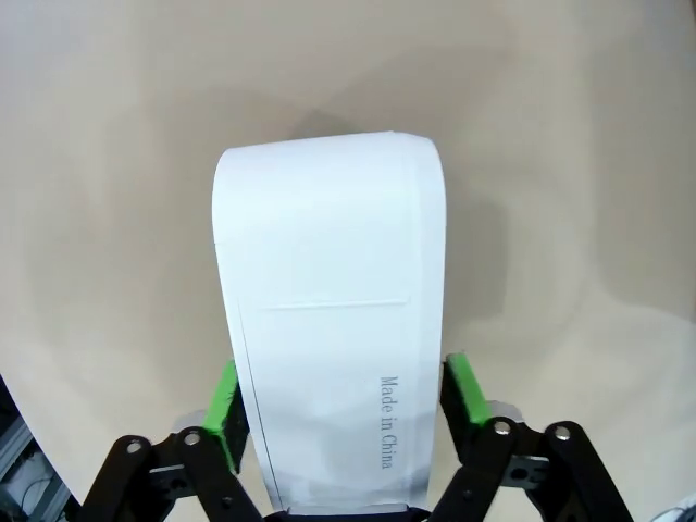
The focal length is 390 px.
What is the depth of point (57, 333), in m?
0.159
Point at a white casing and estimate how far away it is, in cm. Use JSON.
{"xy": [330, 223], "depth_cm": 7.8}
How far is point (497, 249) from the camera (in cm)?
15.1
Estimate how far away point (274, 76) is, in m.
0.128
